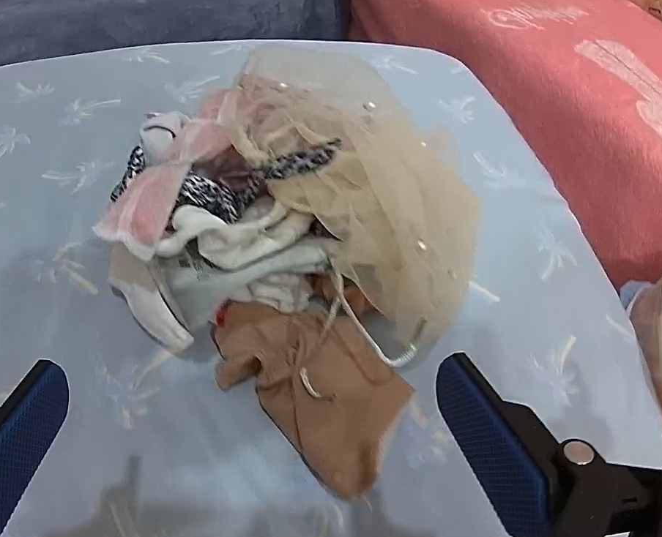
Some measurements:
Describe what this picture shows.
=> A tangled pile of small fabric items, including a tan sock-like piece, sheer beige netting and a pink and white ribbon-like cloth, sits on a light blue patterned surface between two dark blue gripper fingers.
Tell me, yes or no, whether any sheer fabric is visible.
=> Yes, there is sheer beige fabric in the pile.
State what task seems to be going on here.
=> The gripper seems to be about to pick up or sort items from a pile of fabric pieces.
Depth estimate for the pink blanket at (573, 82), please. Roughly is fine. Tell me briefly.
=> It's about 42 centimetres away.
